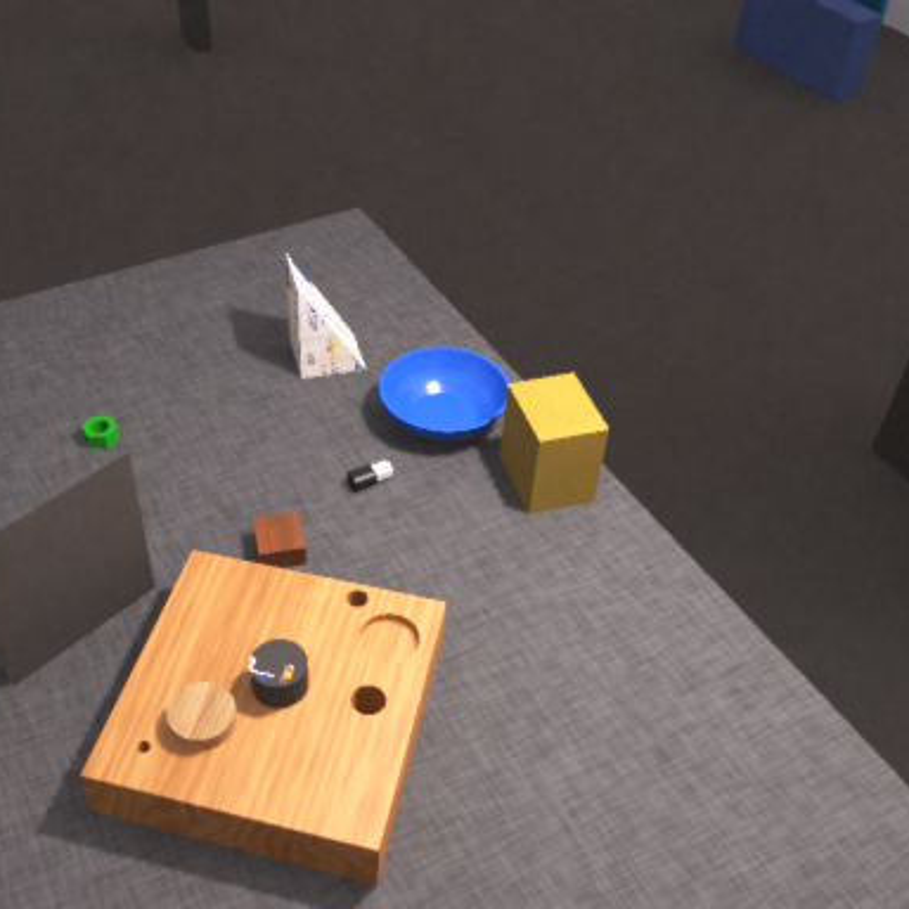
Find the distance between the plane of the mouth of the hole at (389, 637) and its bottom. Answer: 0.7 centimeters.
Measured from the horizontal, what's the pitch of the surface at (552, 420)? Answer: 0 deg.
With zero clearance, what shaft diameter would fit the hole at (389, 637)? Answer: 4.0 centimeters.
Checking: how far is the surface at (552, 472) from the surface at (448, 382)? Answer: 16.4 centimeters.
